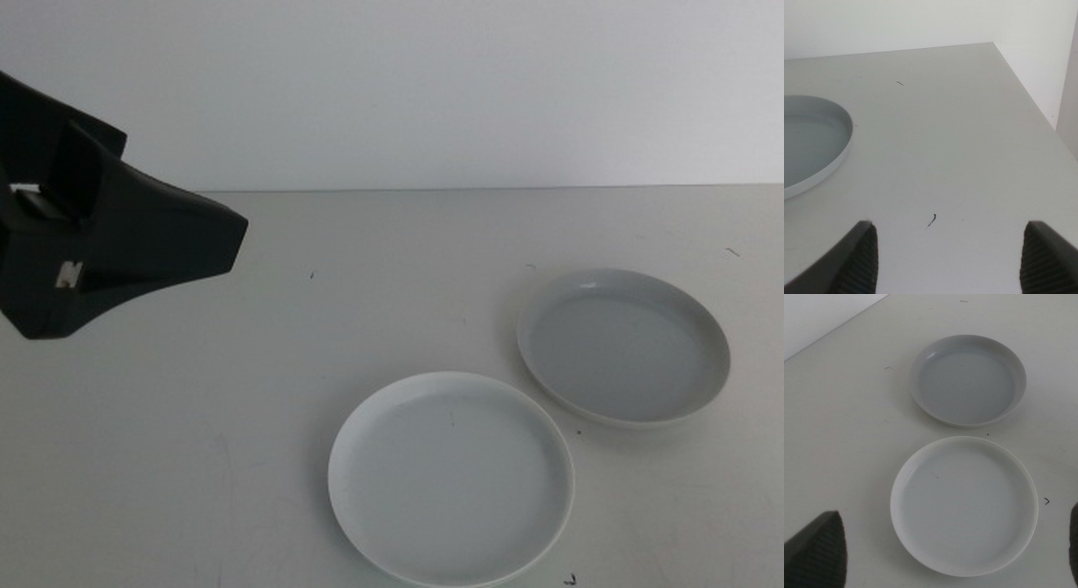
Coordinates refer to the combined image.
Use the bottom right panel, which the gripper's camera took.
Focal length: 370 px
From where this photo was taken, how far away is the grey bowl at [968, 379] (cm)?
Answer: 63.5 centimeters or so.
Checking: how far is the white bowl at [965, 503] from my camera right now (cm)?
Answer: 48.9 centimeters, roughly.
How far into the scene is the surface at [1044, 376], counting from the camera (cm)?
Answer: Around 63.2 centimeters.
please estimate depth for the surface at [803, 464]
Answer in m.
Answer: It's about 0.545 meters away.
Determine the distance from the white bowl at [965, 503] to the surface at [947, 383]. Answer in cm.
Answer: approx 23.2 centimeters
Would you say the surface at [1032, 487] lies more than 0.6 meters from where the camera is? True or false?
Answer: false
